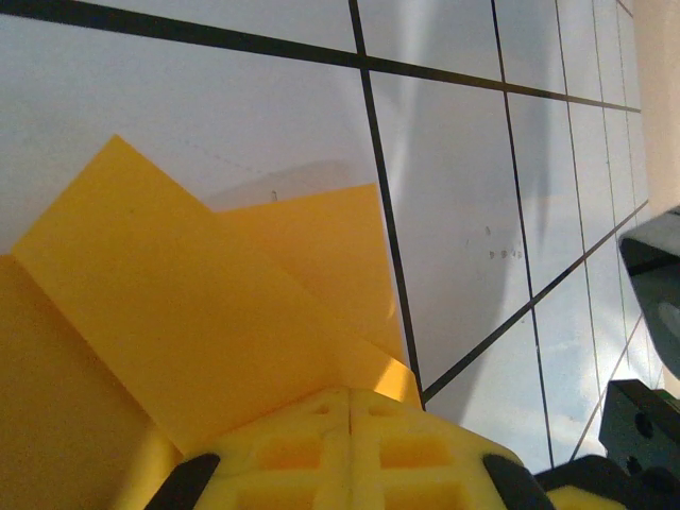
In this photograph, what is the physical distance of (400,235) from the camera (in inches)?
4.89

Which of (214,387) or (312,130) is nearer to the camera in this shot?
(214,387)

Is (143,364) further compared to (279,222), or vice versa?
(279,222)

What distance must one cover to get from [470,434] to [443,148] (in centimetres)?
10.1

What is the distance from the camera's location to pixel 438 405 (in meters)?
0.135

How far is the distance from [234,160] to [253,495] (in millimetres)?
60

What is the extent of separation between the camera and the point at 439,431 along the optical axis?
71 millimetres

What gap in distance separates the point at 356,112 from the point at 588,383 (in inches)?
9.64

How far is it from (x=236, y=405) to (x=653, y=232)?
0.089 metres

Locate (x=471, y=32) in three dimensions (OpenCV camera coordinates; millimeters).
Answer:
(52, -88, 164)

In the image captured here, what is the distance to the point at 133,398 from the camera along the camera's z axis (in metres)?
0.067

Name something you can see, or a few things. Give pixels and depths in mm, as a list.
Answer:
- paper [190,308]: 73 mm

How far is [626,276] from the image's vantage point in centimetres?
36.7

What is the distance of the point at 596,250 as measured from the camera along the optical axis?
292 millimetres

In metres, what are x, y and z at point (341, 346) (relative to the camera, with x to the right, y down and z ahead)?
(0.001, 0.020, 0.094)

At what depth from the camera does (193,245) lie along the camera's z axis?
73 millimetres

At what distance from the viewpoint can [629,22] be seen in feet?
1.417
